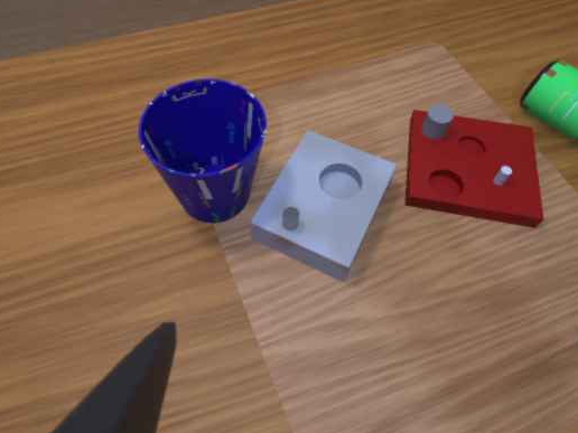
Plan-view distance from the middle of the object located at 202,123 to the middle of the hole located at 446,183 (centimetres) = 20.1
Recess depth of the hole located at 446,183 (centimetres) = 1.0
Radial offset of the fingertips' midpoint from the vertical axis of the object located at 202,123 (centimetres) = 20.6
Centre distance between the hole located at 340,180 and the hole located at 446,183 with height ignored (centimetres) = 9.3
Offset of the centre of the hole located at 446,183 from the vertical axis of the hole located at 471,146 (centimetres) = 5.1
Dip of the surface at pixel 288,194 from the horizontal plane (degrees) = 0
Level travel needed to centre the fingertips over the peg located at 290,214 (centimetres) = 14.5
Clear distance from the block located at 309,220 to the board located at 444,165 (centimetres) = 1.4
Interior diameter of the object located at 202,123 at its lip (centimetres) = 8.9
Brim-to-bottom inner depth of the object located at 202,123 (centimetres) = 8.9
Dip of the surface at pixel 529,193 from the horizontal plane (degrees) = 0
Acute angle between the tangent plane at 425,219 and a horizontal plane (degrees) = 0
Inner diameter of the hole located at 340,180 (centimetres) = 3.6
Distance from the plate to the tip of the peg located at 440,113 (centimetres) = 2.3
